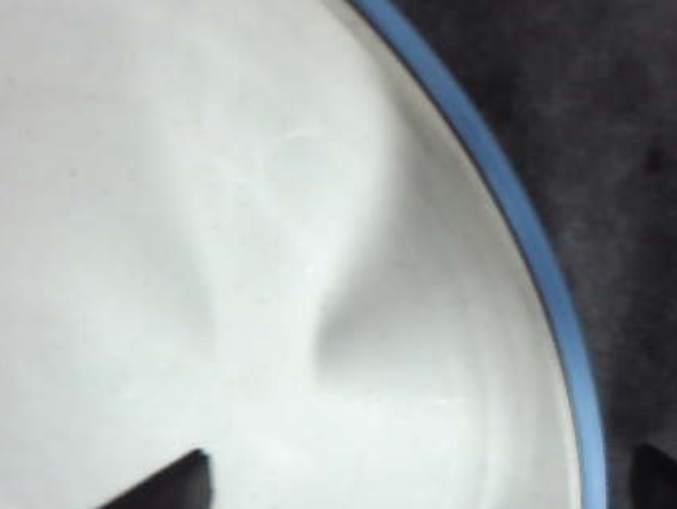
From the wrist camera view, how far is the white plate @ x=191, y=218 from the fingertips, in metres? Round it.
Something like 0.06 metres.
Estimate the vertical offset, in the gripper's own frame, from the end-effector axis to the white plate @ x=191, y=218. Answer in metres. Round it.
It's 0.04 metres up.
